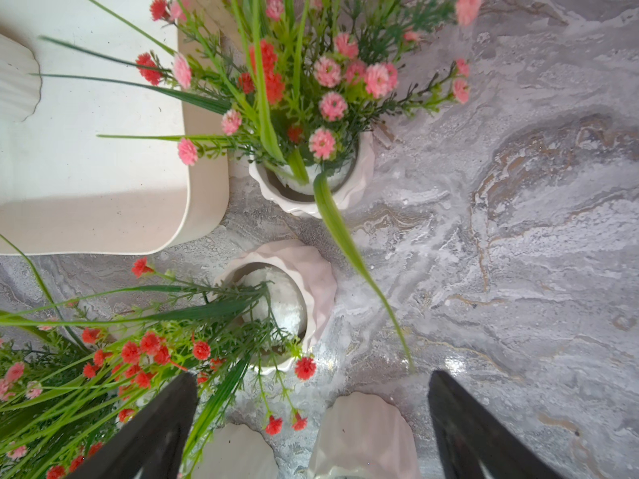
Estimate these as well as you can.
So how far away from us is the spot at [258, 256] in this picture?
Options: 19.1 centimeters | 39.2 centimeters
19.1 centimeters
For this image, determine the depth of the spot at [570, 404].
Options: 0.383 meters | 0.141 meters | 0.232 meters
0.232 meters
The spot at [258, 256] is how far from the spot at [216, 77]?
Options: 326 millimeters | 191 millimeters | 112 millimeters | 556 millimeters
112 millimeters
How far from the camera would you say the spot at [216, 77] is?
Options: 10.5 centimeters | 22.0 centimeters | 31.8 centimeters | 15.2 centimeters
10.5 centimeters
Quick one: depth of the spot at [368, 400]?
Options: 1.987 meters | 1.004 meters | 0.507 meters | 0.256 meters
0.256 meters
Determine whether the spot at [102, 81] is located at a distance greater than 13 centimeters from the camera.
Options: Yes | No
Yes
